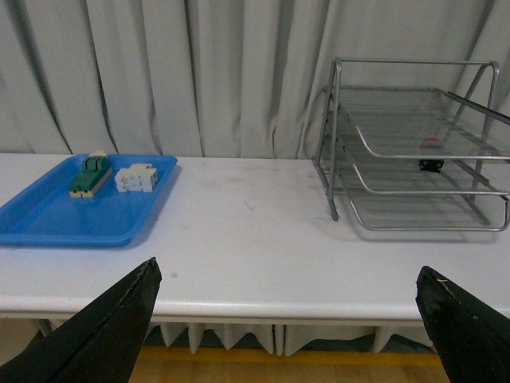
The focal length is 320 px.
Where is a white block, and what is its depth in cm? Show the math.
Pixel: (134, 178)
Edge pixels: (115, 178), (157, 178)
Size in pixels = 157 - 115 = 42 px
True size ~ 8.4 cm
Depth = focal length * true size / size in pixels = 320 * 8.4 / 42 = 64.0 cm
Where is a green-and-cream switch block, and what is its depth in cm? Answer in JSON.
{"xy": [90, 175], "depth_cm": 65.8}
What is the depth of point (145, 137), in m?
0.785
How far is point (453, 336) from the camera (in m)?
0.083
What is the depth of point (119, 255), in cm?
49.4
